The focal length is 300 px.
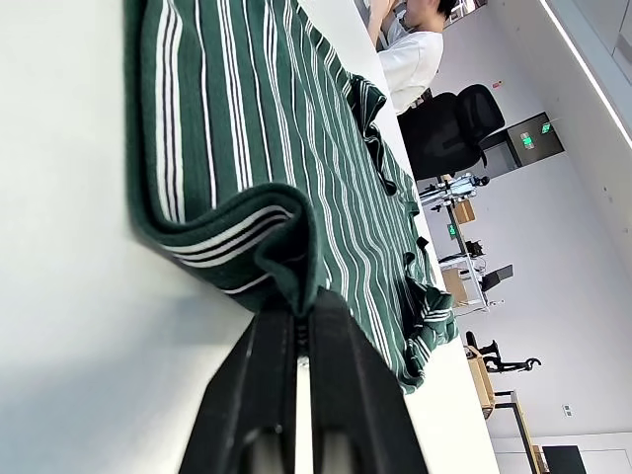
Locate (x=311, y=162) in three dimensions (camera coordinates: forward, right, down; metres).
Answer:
(0.203, -0.001, -0.065)

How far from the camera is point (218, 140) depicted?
12.6cm

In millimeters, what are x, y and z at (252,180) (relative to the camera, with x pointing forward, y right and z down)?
(138, -28, -36)

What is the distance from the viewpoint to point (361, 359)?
65 mm

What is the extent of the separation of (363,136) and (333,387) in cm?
38.2

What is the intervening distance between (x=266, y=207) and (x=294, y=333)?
3.5cm

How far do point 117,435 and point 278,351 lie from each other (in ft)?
0.179

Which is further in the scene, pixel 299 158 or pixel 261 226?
pixel 299 158

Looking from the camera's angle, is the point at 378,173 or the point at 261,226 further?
the point at 378,173

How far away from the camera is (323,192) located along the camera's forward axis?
0.203m

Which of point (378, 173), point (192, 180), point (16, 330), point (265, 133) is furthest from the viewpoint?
point (378, 173)

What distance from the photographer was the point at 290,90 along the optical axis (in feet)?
0.698

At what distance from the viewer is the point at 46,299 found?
0.076 meters

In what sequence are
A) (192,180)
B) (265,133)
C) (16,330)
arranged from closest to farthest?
(16,330), (192,180), (265,133)

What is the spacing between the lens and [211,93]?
0.131 m

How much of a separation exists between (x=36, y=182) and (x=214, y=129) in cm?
6.7

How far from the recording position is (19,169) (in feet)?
0.245

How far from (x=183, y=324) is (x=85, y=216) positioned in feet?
0.138

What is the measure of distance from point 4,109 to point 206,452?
0.313ft

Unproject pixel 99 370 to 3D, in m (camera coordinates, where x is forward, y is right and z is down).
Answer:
(0.082, -0.058, 0.030)

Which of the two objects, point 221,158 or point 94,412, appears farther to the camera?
point 221,158

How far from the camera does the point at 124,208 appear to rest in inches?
3.59

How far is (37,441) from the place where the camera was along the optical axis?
2.67 inches
